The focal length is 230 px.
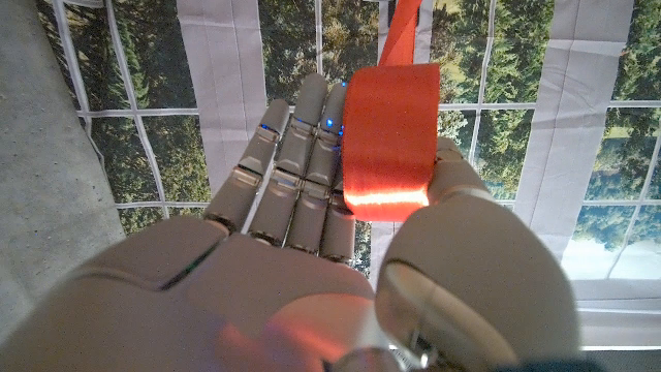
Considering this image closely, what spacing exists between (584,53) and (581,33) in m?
0.034

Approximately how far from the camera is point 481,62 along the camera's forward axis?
0.458 metres

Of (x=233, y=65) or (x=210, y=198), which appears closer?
(x=233, y=65)

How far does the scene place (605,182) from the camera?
51.6 centimetres

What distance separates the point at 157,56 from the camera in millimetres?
462

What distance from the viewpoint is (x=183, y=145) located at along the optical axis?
1.709 ft

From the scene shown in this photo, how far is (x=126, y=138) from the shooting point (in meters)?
0.505

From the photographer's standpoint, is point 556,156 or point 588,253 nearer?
point 556,156

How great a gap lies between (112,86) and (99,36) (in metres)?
0.088

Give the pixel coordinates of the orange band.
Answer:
(390, 140)

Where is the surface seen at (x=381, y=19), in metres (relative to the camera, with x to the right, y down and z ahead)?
(0.089, -0.308, 0.437)

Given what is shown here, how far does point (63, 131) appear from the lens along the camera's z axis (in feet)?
1.732

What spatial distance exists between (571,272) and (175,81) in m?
1.022

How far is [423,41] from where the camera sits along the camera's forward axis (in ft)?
1.459

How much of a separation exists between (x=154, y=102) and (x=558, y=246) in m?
0.982

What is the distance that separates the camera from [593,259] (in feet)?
1.875

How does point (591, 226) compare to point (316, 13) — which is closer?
point (316, 13)

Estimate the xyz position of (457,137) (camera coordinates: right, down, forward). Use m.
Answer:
(0.265, -0.112, 0.497)
